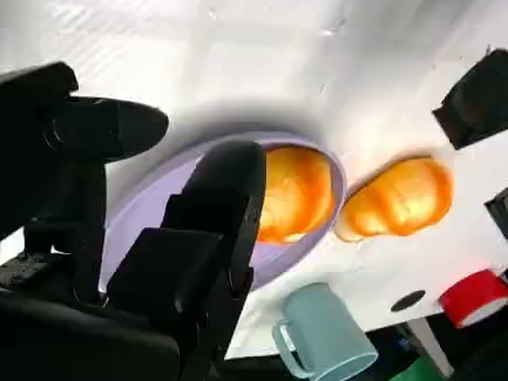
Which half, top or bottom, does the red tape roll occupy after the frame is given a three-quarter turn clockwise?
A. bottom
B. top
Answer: B.
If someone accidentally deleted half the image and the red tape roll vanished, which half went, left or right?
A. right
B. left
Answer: A.
